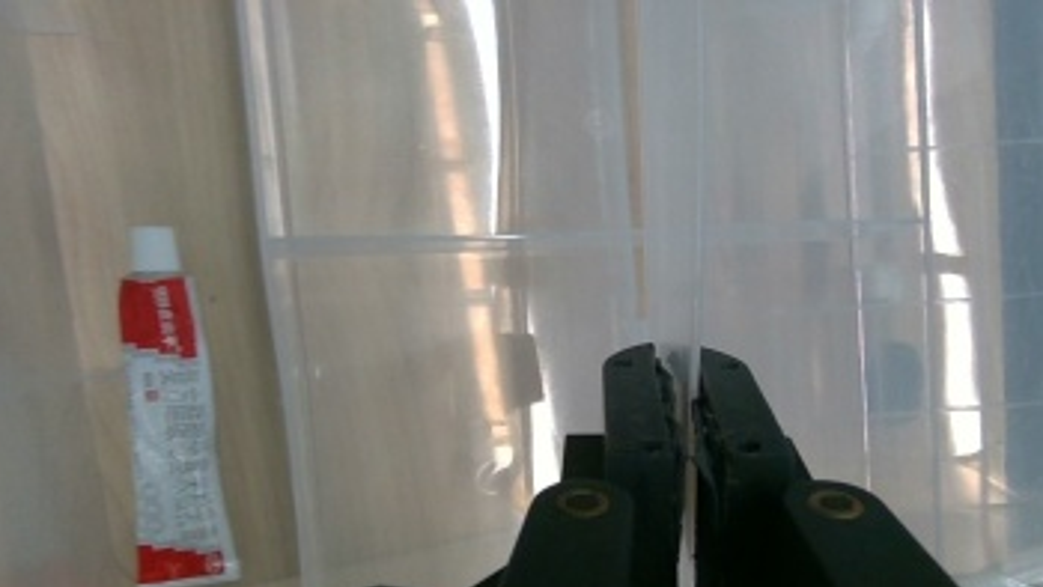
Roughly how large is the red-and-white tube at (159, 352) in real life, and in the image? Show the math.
Actual span ≈ 13.4 cm
Edges: (144, 226), (189, 584)
Span in pixels = √((189 − 144)² + (584 − 226)²) = 361 px
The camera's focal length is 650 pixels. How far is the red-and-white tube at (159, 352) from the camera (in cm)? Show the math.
Depth = focal length × actual span ÷ span in pixels = 650 × 13.4 ÷ 361 = 24.1 cm
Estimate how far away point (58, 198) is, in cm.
22.9
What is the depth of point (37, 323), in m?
0.23
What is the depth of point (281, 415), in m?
0.26
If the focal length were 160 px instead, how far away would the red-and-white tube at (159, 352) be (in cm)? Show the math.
Depth = focal length × actual span ÷ span in pixels = 160 × 13.4 ÷ 361 = 5.9 cm
